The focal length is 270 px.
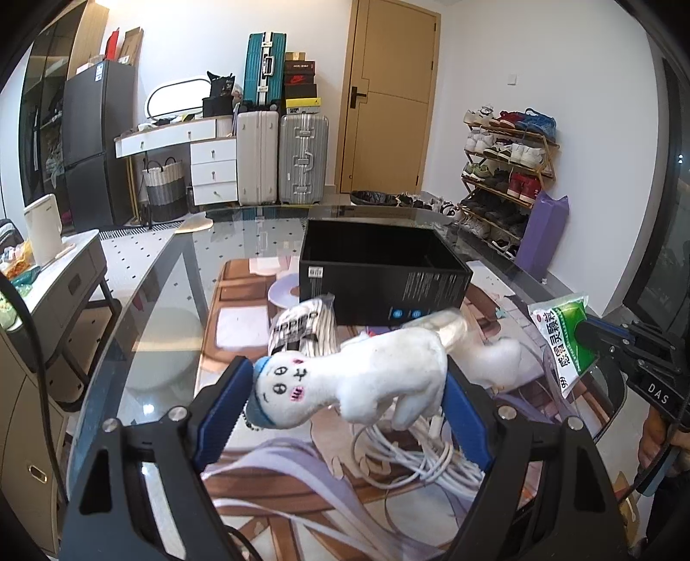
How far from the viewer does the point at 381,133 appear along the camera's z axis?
2.19 meters

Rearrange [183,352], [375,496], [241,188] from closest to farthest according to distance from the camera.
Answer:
[375,496] → [183,352] → [241,188]

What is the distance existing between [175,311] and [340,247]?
22.2 cm

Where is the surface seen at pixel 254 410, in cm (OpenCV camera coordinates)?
(-3.8, 5.3, 10.0)

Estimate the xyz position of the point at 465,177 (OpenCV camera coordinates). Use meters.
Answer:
(0.869, -0.782, 1.637)

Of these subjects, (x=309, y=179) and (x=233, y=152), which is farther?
(x=309, y=179)

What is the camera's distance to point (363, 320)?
0.27 m

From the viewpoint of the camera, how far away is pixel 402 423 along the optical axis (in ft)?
0.34

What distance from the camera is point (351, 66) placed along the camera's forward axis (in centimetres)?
174.2

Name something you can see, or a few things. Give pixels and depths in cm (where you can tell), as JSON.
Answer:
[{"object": "open black box", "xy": [383, 271], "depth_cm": 24.2}, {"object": "coiled white cable", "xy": [413, 457]}, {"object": "white plush toy", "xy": [362, 370], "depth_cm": 9.7}, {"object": "side table", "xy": [56, 276]}, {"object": "shoe rack", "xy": [504, 172], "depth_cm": 142.5}]

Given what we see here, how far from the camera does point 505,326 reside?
298 mm

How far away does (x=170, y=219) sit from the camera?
166.6cm

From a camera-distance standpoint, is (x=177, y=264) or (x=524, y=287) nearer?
(x=177, y=264)

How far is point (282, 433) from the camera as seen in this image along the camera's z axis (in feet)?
0.56

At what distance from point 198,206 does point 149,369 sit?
194.1cm

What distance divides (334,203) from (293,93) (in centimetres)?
97.9

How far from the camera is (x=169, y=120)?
133.0 centimetres

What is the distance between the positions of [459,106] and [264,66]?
65.41 inches
